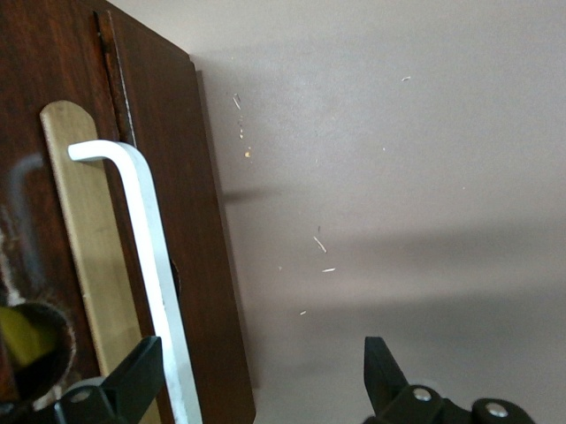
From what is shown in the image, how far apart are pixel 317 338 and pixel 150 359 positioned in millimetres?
197

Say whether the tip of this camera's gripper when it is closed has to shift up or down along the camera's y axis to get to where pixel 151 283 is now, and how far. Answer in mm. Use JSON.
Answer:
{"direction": "up", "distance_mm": 31}

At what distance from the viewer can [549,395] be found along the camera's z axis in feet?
0.899

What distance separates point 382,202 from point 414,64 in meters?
0.109

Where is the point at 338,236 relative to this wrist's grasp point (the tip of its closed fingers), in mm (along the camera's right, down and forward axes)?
(55, -45, 127)

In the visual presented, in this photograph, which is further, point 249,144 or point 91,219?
point 249,144

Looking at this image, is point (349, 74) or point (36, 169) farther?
point (349, 74)

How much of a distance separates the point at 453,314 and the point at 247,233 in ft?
0.612

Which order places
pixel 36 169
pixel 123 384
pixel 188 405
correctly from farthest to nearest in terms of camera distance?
pixel 188 405
pixel 36 169
pixel 123 384

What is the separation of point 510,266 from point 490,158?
8.6cm

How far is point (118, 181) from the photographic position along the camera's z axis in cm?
18.1

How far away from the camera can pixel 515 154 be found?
9.97 inches

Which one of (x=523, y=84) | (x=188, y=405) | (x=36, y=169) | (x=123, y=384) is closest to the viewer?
(x=123, y=384)

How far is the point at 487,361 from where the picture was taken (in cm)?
28.1

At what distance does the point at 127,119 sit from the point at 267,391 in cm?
27.1

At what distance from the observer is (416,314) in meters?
0.287

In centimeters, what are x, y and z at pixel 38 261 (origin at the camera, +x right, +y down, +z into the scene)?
(-9.9, 1.8, 13.6)

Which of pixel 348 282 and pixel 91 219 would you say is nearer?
pixel 91 219

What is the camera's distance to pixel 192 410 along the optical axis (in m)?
0.167

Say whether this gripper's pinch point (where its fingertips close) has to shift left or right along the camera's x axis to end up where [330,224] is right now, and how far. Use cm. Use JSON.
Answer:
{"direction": "right", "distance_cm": 4.8}

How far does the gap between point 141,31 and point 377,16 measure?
0.171 metres

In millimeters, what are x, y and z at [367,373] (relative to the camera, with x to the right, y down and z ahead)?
(34, 66, 143)

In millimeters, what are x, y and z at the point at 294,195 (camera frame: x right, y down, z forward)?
(7, -17, 294)

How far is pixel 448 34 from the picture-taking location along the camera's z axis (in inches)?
9.86

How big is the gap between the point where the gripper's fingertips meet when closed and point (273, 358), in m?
0.173

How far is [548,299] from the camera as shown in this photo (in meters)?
0.264

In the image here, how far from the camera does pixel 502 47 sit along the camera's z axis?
0.244 metres
